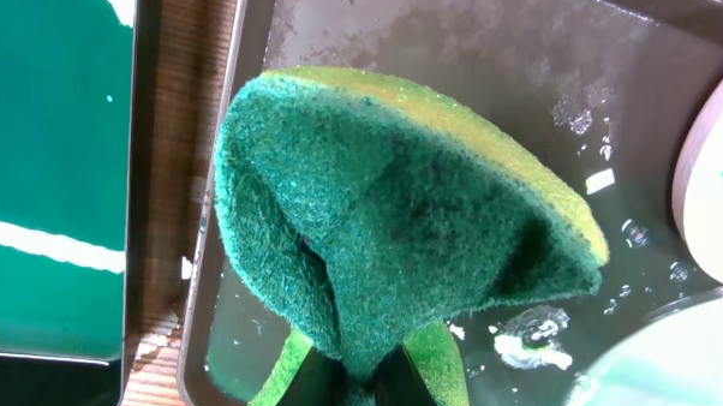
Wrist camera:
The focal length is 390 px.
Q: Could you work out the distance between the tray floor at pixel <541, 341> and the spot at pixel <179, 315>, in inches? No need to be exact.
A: Roughly 9 in
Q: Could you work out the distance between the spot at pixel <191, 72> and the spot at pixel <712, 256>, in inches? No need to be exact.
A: Roughly 12 in
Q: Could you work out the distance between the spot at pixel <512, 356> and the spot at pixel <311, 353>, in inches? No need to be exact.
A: Roughly 9 in
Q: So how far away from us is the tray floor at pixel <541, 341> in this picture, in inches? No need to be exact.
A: Roughly 10 in
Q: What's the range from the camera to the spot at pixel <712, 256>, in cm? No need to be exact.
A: Roughly 22 cm
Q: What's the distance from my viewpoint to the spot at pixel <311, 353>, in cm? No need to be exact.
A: Roughly 8 cm
